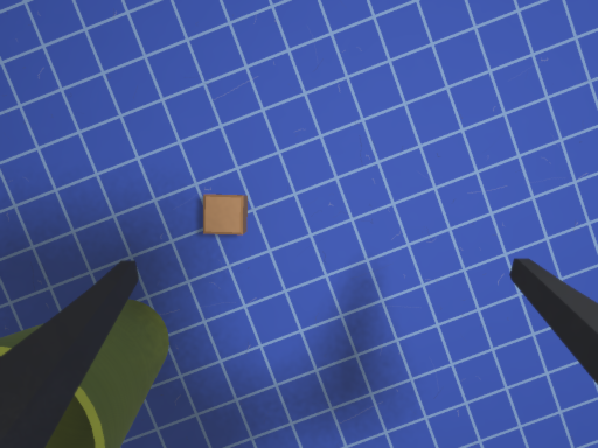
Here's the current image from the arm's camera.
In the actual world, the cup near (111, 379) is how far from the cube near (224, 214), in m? 0.085
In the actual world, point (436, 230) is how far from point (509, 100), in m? 0.077
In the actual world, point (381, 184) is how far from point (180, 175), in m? 0.105
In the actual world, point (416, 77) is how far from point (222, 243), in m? 0.133
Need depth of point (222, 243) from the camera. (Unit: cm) 21.5
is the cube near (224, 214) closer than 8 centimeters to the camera no
